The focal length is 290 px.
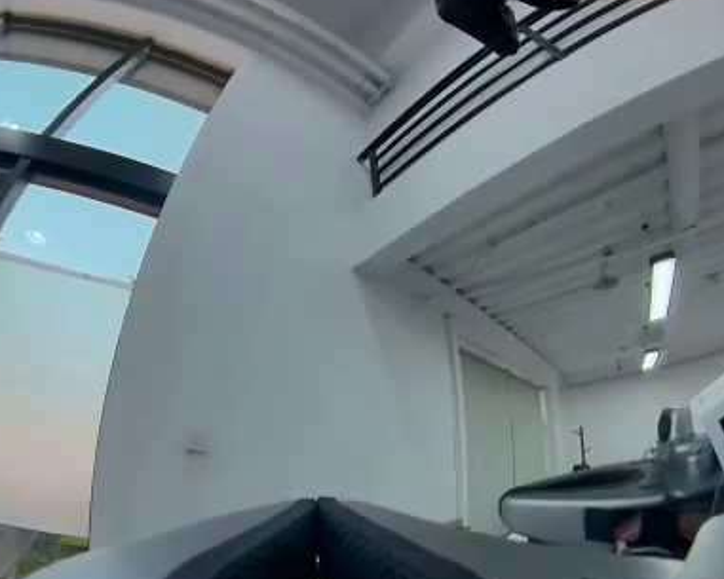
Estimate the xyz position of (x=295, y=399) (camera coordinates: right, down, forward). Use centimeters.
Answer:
(-30.5, 51.2, 123.8)

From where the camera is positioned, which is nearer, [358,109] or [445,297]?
[445,297]

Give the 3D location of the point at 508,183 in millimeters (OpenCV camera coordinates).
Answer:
(708, -531, 1373)

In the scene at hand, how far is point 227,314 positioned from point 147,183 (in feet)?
3.26

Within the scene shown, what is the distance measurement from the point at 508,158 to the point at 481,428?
250.0 centimetres

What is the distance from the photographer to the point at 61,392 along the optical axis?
0.75 meters

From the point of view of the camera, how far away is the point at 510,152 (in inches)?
51.58

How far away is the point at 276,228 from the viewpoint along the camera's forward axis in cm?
161.5

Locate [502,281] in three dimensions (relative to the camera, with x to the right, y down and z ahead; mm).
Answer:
(1264, -102, 2569)

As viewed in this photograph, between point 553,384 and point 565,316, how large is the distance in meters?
2.65

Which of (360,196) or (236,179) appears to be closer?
(236,179)

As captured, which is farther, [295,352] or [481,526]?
[481,526]

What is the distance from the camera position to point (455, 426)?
6.919 feet

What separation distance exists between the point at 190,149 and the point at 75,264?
89.3cm

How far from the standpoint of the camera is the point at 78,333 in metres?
0.92

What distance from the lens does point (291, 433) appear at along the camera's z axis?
1.15 m

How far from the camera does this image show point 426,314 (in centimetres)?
241.5

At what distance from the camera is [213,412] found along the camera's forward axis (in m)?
0.95

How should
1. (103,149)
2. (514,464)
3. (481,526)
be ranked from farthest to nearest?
(514,464) > (481,526) > (103,149)

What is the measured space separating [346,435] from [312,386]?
12.89 inches

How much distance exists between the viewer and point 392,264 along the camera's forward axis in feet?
6.40

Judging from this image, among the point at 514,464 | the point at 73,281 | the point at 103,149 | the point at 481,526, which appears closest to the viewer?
the point at 73,281

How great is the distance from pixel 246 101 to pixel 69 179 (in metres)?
1.35
